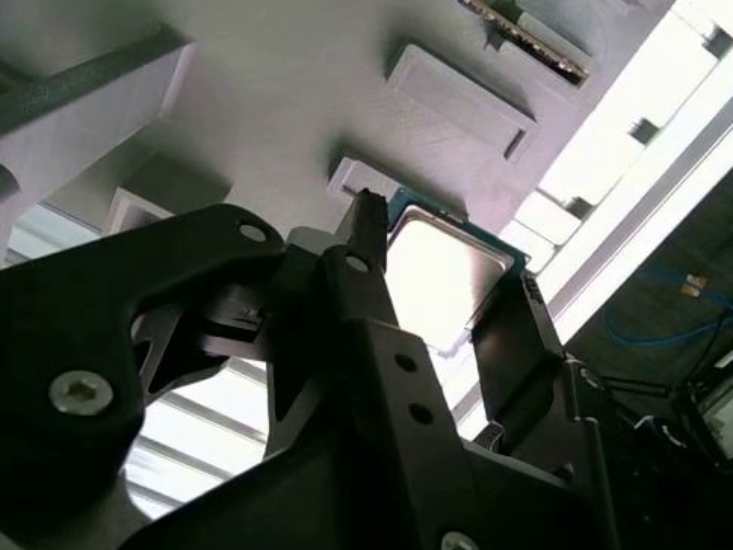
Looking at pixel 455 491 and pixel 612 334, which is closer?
pixel 455 491

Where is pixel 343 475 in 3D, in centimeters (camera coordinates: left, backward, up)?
(0.3, -7.5, -2.5)

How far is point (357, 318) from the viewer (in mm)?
97

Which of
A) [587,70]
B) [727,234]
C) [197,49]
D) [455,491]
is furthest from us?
[727,234]

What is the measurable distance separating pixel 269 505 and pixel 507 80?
0.20m

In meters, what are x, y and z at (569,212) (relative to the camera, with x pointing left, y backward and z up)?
(-0.088, -0.258, 0.027)

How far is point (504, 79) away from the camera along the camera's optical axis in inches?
8.84

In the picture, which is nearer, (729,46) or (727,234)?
(729,46)

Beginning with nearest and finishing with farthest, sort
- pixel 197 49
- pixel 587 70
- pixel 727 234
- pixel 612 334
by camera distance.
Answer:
1. pixel 587 70
2. pixel 197 49
3. pixel 727 234
4. pixel 612 334

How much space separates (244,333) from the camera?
0.374ft

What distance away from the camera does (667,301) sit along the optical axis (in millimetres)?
1232

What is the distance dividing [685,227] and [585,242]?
1.04 meters

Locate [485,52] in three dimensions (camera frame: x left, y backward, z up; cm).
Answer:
(-4.4, -22.0, 8.2)

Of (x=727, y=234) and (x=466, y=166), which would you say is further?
(x=727, y=234)

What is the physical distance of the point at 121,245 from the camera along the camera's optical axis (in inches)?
3.74

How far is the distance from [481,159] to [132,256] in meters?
0.17

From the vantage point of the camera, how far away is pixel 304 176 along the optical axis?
0.25m

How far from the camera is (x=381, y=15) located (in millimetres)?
217

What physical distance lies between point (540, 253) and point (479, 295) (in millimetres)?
126

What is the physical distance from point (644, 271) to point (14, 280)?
1284 mm

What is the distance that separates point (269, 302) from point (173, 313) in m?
0.02

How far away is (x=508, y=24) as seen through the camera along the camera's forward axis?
0.637 feet

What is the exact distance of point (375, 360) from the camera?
8.7cm
